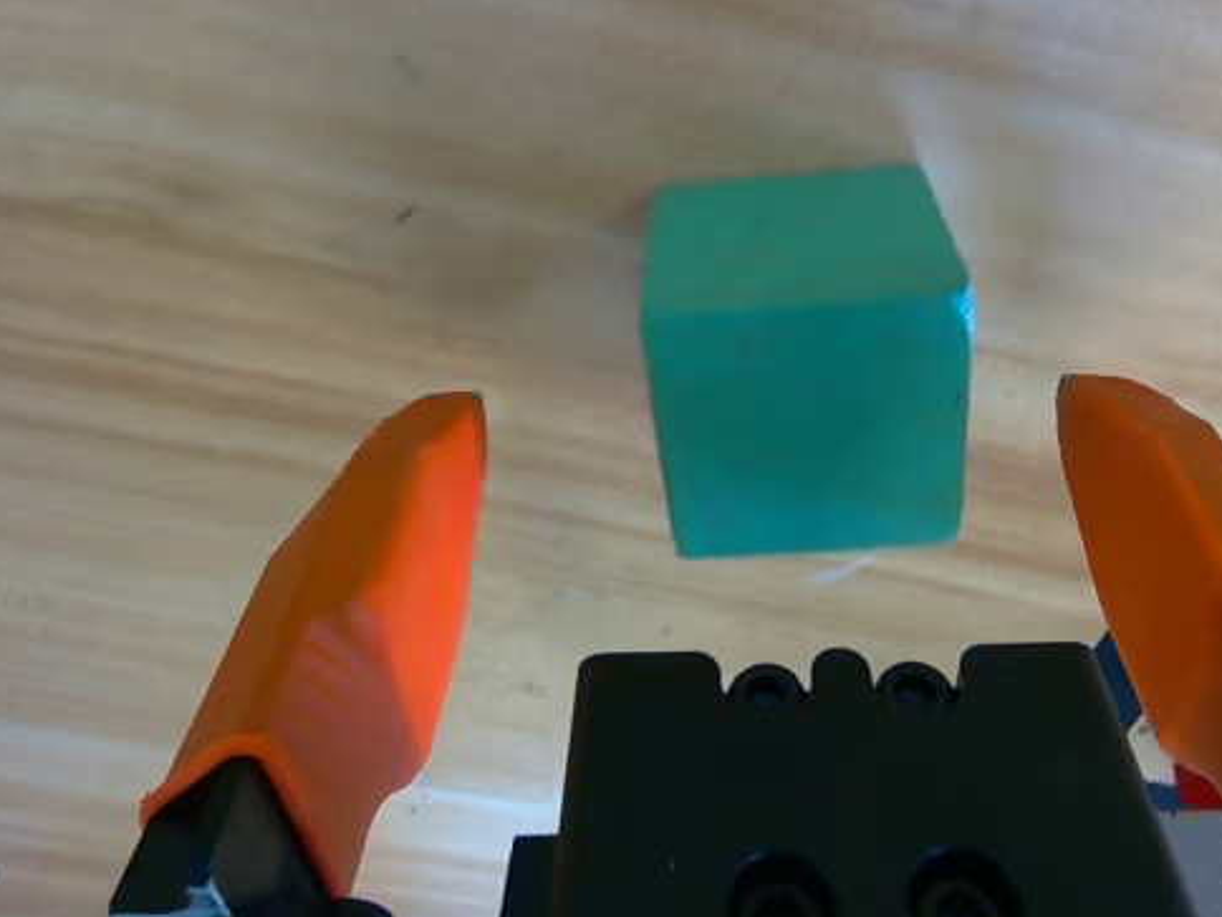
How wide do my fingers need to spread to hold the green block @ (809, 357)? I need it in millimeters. 39 millimeters
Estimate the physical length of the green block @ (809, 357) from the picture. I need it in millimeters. About 55 millimeters, I think.
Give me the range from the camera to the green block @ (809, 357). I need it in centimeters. Around 12.1 centimeters.
